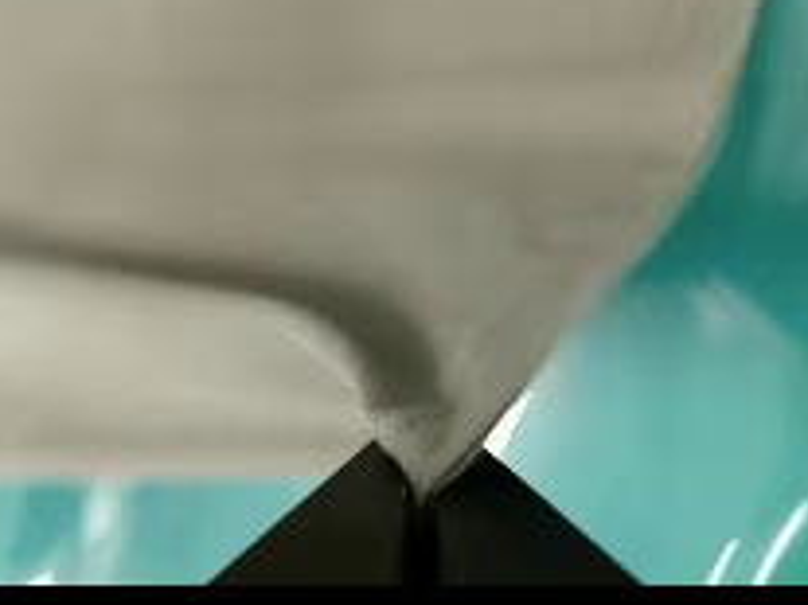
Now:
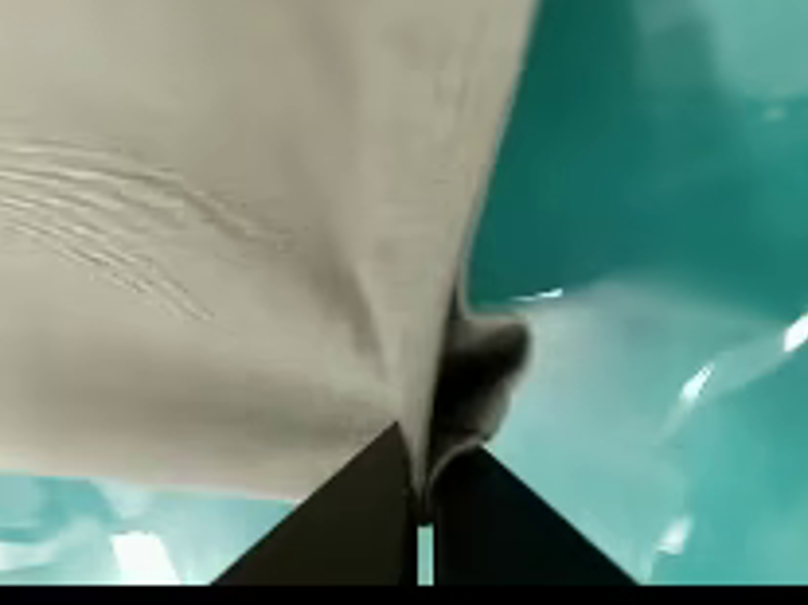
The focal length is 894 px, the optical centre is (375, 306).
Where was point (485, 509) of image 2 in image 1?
on the gripper
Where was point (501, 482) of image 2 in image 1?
on the gripper
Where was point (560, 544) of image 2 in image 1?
on the gripper
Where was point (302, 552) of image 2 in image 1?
on the gripper
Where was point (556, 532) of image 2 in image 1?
on the gripper
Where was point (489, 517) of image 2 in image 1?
on the gripper
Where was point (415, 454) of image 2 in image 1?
on the gripper
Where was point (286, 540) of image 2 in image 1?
on the gripper
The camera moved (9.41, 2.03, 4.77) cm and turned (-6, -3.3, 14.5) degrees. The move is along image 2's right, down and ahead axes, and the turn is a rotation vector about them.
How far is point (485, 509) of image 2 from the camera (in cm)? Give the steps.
Match in image 1: it moves with the camera, so can't triangulate
Estimated depth ≈ 12.3 cm
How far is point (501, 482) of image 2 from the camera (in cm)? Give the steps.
Match in image 1: it moves with the camera, so can't triangulate
Estimated depth ≈ 13.3 cm
